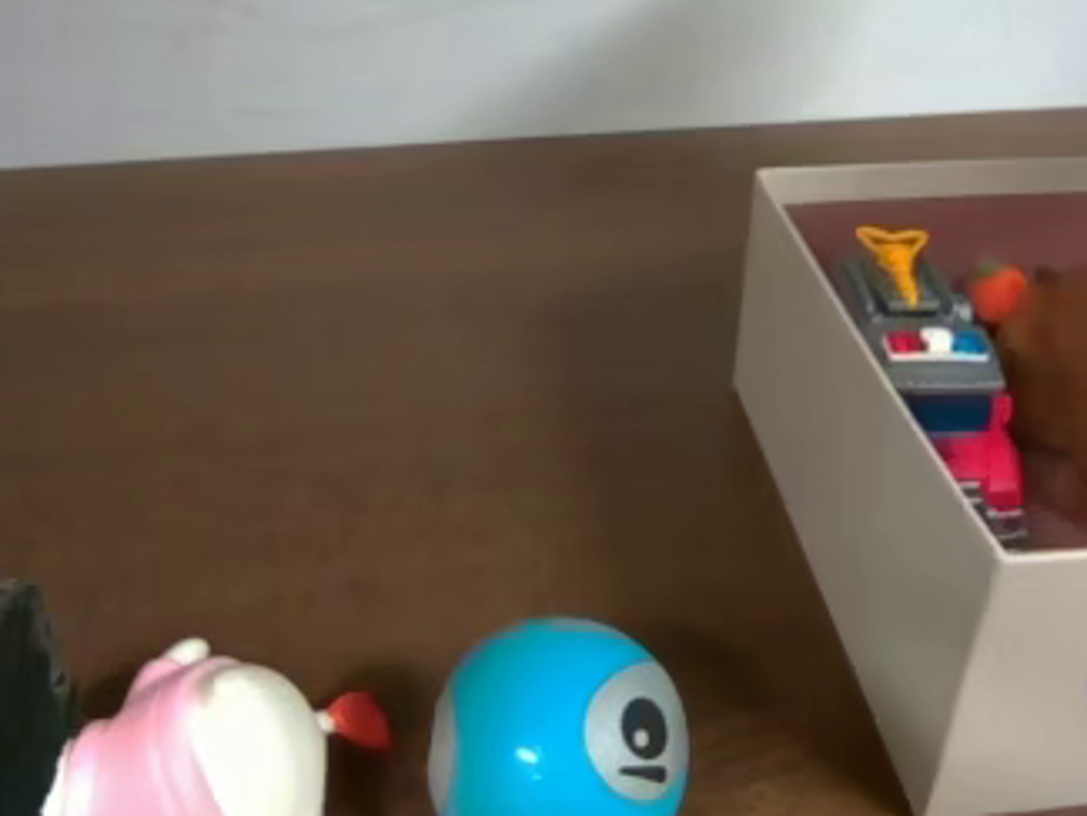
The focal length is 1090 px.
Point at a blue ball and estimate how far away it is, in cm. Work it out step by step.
Location: (563, 754)
Endpoints: (433, 735), (687, 735)
Size in pixels = 687 - 433 = 254 px
Physical size: about 5.5 cm
Distance from the camera = focal length * physical size / size in pixels = 1090 * 5.5 / 254 = 23.6 cm
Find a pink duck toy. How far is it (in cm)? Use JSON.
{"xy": [192, 774], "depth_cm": 22.7}
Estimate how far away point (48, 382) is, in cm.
41.7
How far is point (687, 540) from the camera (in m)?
0.353
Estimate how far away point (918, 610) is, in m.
0.260
